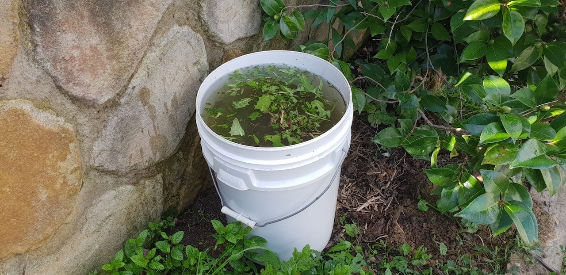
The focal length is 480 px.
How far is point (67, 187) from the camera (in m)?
0.879
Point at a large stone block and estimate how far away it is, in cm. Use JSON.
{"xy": [154, 104], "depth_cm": 96.3}
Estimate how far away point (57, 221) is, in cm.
89.2
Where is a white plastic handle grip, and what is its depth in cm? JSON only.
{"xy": [239, 217], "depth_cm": 99.9}
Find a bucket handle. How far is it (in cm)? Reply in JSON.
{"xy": [254, 223], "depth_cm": 99.2}
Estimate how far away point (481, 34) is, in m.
0.950
